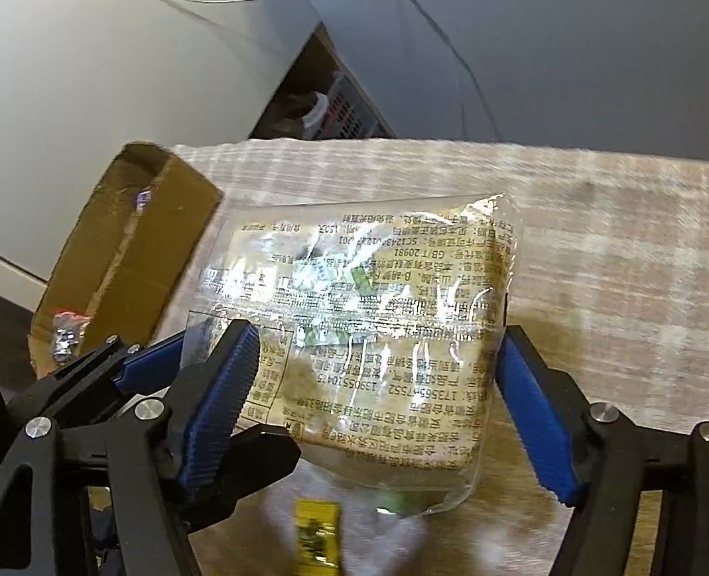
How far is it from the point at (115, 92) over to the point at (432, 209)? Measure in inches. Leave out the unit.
19.4
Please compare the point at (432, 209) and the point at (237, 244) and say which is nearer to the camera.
point at (432, 209)
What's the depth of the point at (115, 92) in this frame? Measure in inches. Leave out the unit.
16.4
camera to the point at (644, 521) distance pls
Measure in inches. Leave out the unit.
4.7
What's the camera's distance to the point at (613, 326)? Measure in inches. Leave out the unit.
6.2
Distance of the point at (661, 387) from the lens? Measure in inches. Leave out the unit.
5.4
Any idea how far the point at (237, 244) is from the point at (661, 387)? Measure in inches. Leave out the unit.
7.4
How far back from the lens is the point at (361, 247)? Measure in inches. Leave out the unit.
5.2
